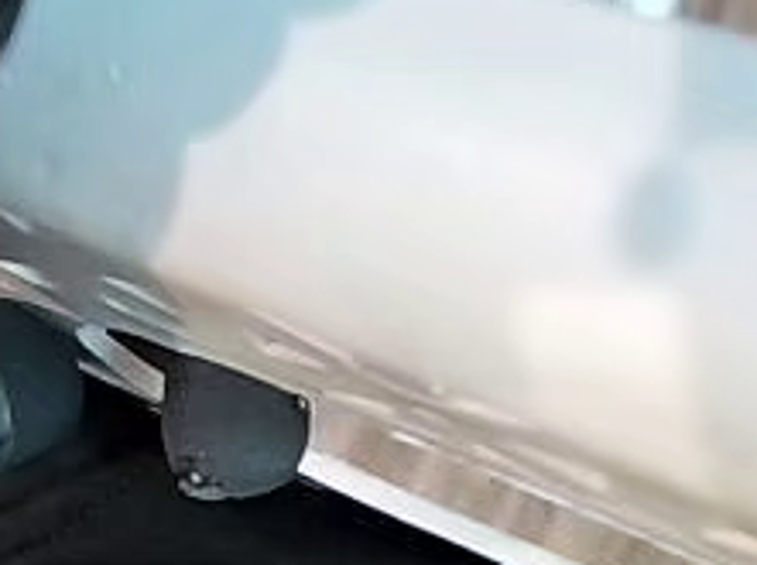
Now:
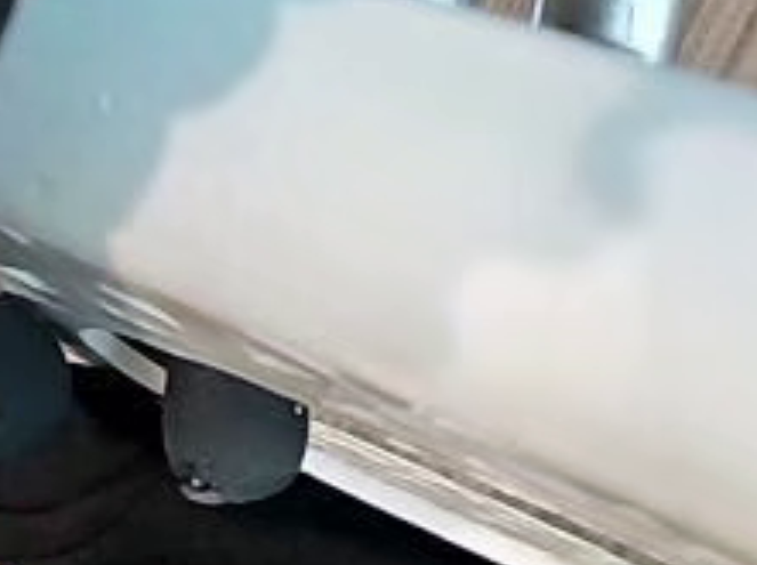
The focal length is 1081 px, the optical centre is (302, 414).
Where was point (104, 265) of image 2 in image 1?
moved
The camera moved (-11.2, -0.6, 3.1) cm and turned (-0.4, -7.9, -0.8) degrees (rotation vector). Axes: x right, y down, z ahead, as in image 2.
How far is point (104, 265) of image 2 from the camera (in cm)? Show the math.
Same point in image 1: it moved, so can't triangulate
Depth ~ 8.8 cm
